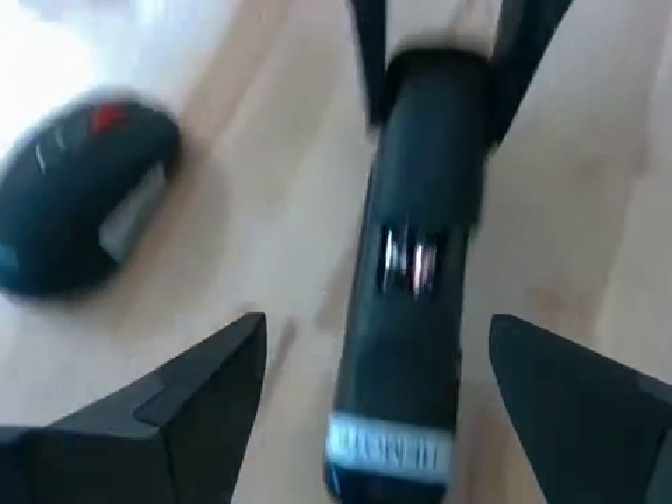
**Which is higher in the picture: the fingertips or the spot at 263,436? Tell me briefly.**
The fingertips are higher in the picture.

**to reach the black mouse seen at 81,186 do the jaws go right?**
No

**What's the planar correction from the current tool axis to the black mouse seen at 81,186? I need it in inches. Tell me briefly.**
Go 4.3 in to the left and 0.8 in up.

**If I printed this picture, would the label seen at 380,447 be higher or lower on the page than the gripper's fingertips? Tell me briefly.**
In the picture, the label seen at 380,447 appears lower than the gripper's fingertips.

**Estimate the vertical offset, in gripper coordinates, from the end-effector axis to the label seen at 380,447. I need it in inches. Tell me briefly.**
Move the gripper 2.1 in down.

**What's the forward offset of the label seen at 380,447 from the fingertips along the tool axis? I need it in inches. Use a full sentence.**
The remaining forward travel before the fingers are even with the label seen at 380,447 is 0.8 in.

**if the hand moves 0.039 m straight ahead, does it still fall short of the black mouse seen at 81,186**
Yes

